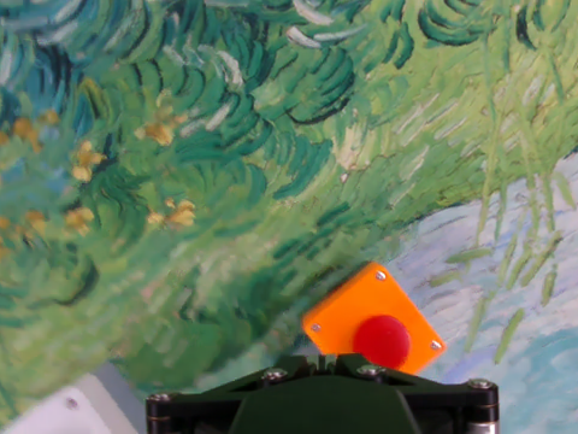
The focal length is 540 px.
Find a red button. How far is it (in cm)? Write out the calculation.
Position in the image: (382, 338)
Opposite edges: (358, 328), (408, 352)
Span in the image = √((408 − 358)² + (352 − 328)²) = 55 px
True span ≈ 3.6 cm
Distance = focal length × true span ÷ span in the image = 540 × 3.6 ÷ 55 = 35.3 cm
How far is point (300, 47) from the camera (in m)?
0.446
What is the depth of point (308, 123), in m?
0.447
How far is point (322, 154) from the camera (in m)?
0.448
